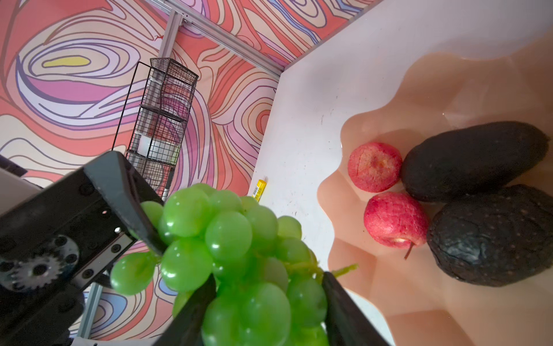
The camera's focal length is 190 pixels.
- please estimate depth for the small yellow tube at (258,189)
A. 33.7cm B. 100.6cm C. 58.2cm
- C
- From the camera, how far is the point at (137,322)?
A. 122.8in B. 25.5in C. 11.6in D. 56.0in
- B
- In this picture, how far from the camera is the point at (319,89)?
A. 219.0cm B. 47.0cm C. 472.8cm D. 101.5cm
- B
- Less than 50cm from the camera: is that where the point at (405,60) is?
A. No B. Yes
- B
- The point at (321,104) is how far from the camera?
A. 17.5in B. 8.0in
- A
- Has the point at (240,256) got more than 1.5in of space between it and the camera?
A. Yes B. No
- A
